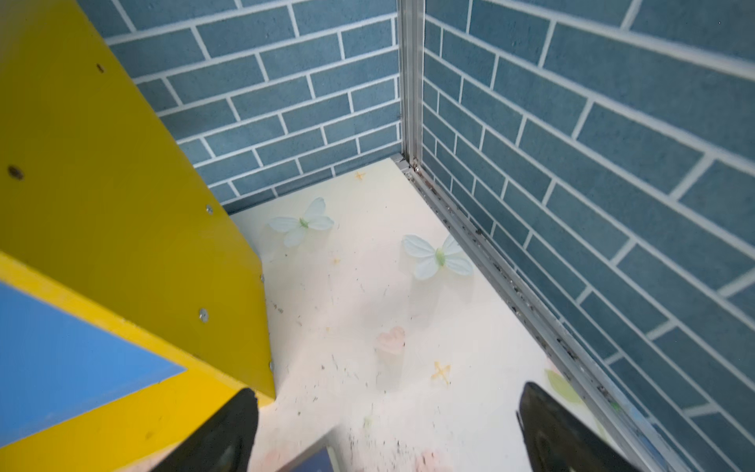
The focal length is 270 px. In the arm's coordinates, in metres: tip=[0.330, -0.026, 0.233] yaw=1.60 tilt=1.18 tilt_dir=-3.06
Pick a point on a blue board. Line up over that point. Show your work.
Blue board: at (69, 367)
Where the gripper would land: (407, 457)
Offset right in the picture: about -0.244 m
Offset up in the picture: about 0.043 m
Picture right, in the arm's axes = (cos(yaw), sin(yaw)) = (cos(1.60), sin(1.60)) = (-0.029, 1.000)
Picture up, in the arm's axes = (-sin(yaw), cos(yaw)) = (-1.000, -0.029)
Move = offset right * picture right + offset up * picture up = -0.244 * (-0.029, 1.000) + 0.043 * (-1.000, -0.029) = (-0.036, -0.245) m
Goal = tip + move = (0.330, -0.026) + (-0.036, -0.245) = (0.294, -0.271) m
Length of the move = sqrt((-0.036)^2 + (-0.245)^2) = 0.248 m
Lined up already (within 0.02 m)? 0.248 >= 0.02, so no
